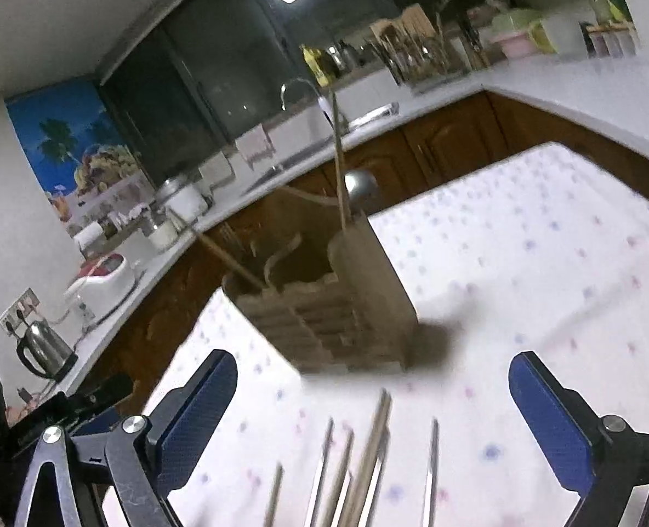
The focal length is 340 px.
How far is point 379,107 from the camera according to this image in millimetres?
1606

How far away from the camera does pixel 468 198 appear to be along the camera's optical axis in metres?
0.481

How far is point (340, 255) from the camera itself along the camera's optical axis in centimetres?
24.7

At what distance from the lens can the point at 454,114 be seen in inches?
42.98

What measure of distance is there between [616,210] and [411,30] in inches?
55.46

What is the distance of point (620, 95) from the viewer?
1.154ft

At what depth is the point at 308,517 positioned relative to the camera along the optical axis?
213 mm

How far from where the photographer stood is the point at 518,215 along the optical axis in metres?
0.369

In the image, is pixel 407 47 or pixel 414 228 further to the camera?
pixel 407 47

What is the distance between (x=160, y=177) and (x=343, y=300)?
248.4 cm

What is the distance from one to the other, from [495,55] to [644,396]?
1.643 metres

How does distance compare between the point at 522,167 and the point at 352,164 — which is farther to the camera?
the point at 352,164

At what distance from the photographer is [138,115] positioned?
2.076 metres

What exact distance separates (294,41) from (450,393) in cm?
201.5

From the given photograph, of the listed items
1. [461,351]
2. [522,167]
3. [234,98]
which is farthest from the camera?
[234,98]

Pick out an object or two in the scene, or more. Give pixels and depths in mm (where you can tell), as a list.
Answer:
- wooden utensil holder [332, 305]: 272 mm
- kettle [43, 351]
- spoon bowl [359, 185]: 282 mm

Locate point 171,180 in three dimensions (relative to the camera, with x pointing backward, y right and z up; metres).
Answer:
(-1.787, -0.905, 0.470)

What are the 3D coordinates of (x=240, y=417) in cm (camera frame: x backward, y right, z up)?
(-36.2, -10.4, -18.0)
